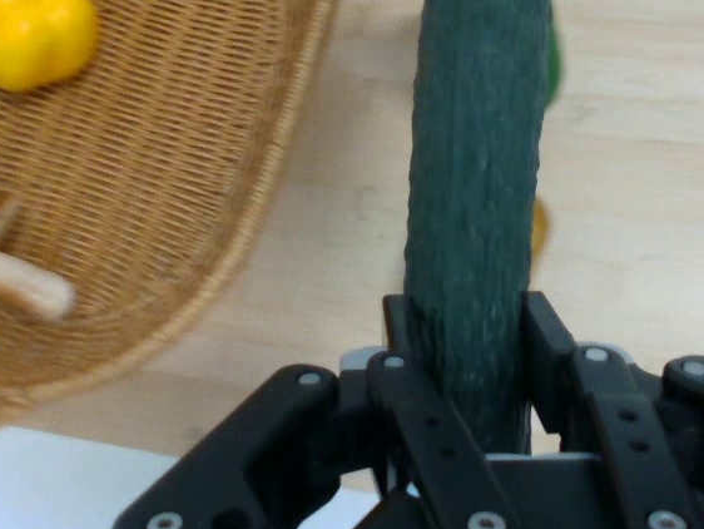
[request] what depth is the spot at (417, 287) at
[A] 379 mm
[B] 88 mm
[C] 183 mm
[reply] C
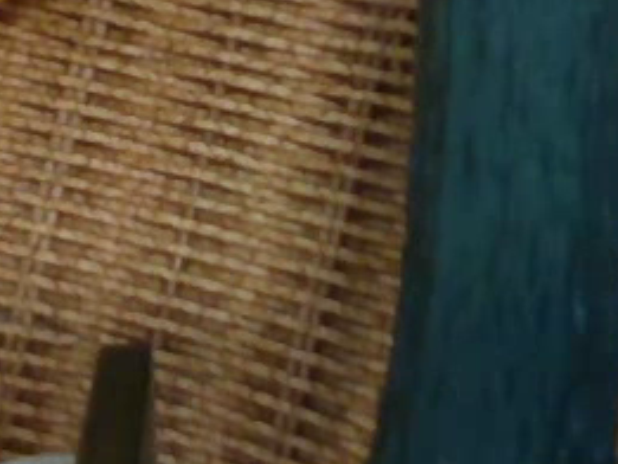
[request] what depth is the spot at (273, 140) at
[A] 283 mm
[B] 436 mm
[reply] A
